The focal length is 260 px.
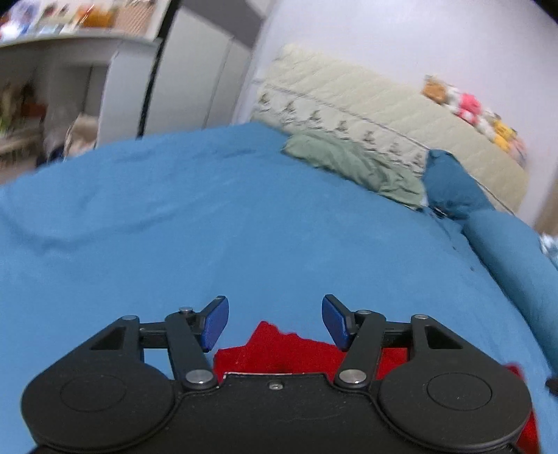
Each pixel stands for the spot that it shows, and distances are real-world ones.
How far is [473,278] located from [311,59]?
1297 millimetres

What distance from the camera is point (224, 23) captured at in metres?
0.820

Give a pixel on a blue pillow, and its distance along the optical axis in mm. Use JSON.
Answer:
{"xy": [449, 185], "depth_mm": 1076}

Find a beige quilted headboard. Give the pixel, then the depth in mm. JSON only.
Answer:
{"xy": [367, 105], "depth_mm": 1168}

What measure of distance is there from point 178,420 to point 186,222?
0.325 meters

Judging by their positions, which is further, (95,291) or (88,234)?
(88,234)

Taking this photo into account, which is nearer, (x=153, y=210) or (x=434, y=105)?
(x=153, y=210)

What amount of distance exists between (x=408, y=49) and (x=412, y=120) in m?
0.505

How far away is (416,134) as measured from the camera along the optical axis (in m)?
1.159

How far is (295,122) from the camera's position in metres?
1.269

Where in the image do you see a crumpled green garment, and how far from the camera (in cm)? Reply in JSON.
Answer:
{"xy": [352, 164], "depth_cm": 94.2}

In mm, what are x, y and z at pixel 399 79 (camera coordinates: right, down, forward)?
(704, -939, 1158)

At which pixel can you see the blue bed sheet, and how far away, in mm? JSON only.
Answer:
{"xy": [209, 227], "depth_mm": 355}

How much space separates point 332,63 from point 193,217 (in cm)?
128.1

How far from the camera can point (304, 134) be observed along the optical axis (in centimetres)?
101.5

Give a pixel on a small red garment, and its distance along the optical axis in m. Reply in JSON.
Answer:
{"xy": [279, 349], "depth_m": 0.222}

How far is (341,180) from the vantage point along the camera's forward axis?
2.947 ft

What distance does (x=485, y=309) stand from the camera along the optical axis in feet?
1.405

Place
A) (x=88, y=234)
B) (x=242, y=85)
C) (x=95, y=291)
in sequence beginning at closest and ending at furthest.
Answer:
(x=95, y=291), (x=88, y=234), (x=242, y=85)

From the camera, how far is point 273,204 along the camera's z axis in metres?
0.499

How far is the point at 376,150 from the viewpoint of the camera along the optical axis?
48.27 inches

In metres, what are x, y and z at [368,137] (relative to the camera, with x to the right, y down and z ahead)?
(0.475, -0.545, 1.216)
